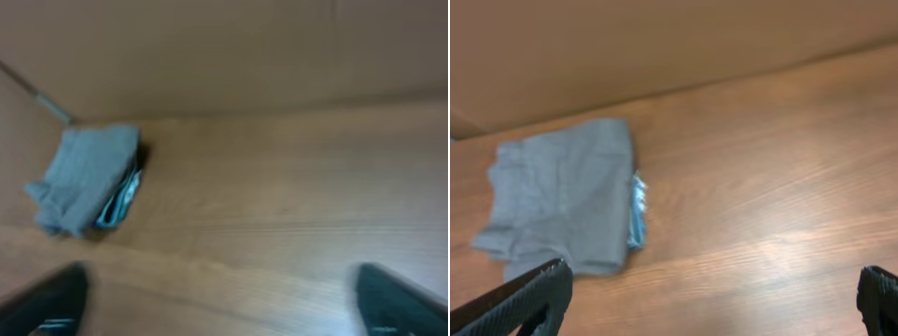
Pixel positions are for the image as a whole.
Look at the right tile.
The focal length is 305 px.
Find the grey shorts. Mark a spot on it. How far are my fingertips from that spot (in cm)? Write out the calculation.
Where the fingertips would meet: pixel (714, 275), depth ≈ 9.5 cm
Grey shorts: pixel (566, 202), depth ≈ 54.6 cm
Forward = object depth - fingertip depth = 54.6 - 9.5 = 45.1 cm
Right of the fingertips ≈ -27.3 cm
Down from the fingertips ≈ 2.7 cm
Distance = √(forward² + right² + down²) = √(45.1² + (-27.3)² + 2.7²) = 52.8 cm
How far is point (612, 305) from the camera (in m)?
0.52
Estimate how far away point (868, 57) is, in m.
0.70
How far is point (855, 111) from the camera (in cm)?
64.4
